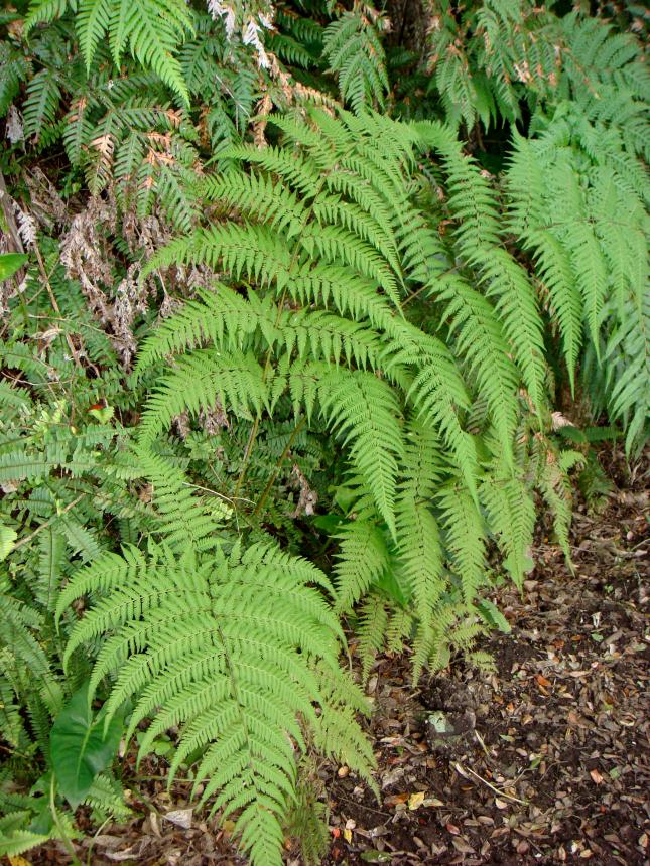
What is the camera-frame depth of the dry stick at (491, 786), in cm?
272.1
